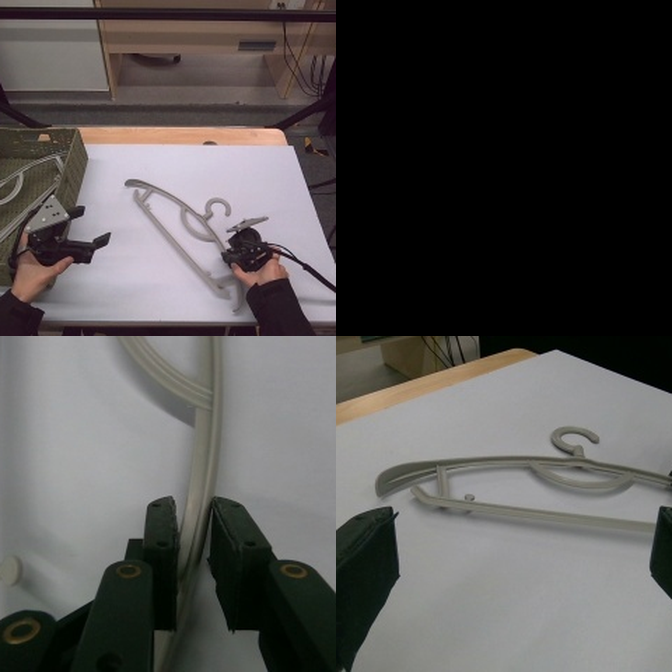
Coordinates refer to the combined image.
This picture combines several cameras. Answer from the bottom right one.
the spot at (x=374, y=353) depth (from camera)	206.0 centimetres.
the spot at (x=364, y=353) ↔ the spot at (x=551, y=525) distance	228.6 centimetres.
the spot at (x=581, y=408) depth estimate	46.8 centimetres.
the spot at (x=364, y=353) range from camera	205.2 centimetres.
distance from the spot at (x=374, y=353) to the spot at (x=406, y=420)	204.1 centimetres.
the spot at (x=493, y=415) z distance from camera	43.6 centimetres.
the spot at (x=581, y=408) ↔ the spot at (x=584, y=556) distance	27.8 centimetres.
